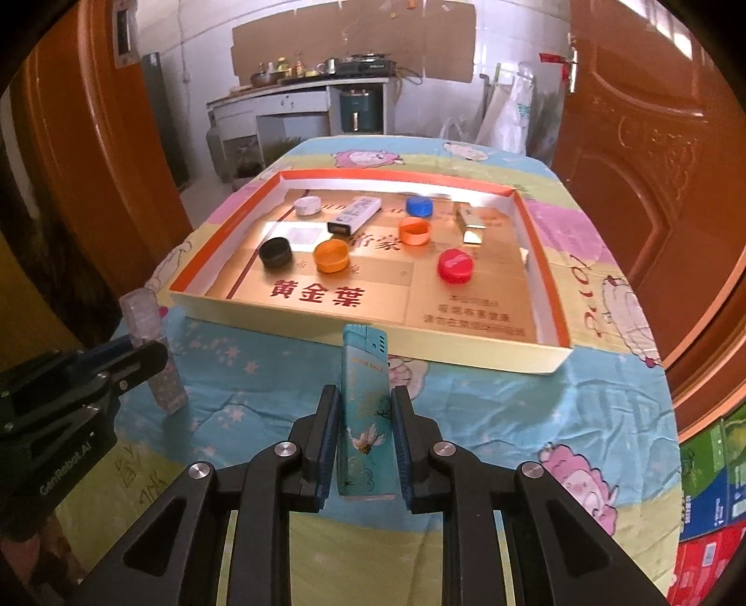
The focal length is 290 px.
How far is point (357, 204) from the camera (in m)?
0.28
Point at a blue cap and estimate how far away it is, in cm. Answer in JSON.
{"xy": [418, 205], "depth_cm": 28.3}
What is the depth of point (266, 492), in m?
0.06
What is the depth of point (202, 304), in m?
0.19
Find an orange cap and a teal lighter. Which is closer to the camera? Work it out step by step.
Orange cap: at (330, 255), depth ≈ 23.2 cm
Teal lighter: at (366, 457), depth ≈ 10.6 cm
Depths: 10.6 < 23.2
Closer: teal lighter
